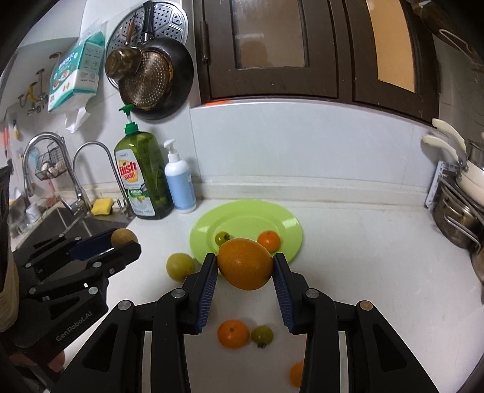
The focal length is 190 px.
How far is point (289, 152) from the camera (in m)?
0.42
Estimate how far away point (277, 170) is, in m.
0.46
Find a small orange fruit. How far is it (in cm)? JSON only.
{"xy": [232, 333], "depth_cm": 18.5}
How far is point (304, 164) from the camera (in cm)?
43.6
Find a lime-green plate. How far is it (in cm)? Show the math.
Location: (242, 219)
Edge pixels: (190, 231), (301, 230)
Apparent size = sqrt((301 - 190)^2 + (231 - 230)^2) = 111 px
Actual size: about 22.4 cm
Distance from the camera = focal length * actual size / apparent size = 190 * 22.4 / 111 = 38.3 cm
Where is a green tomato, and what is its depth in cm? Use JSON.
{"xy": [263, 336], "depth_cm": 18.9}
